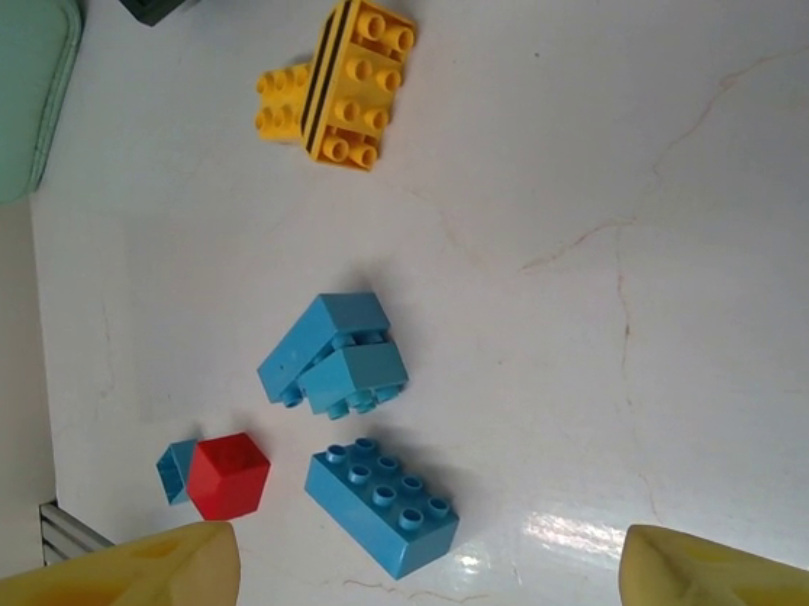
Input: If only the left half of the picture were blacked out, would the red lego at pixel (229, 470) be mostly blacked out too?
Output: yes
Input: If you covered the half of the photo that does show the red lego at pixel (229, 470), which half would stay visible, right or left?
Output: right
